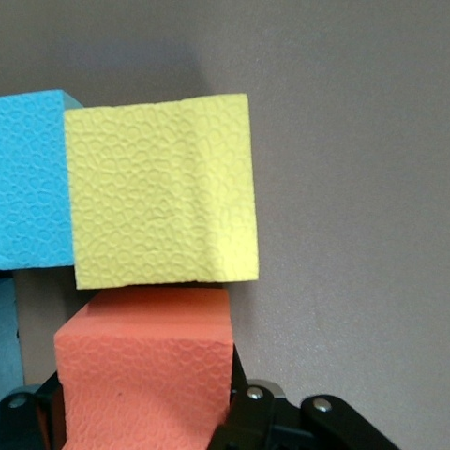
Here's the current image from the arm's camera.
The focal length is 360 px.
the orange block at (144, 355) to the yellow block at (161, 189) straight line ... 5.3 cm.
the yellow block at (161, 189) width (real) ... 5.8 cm.
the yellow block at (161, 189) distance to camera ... 11.6 cm.
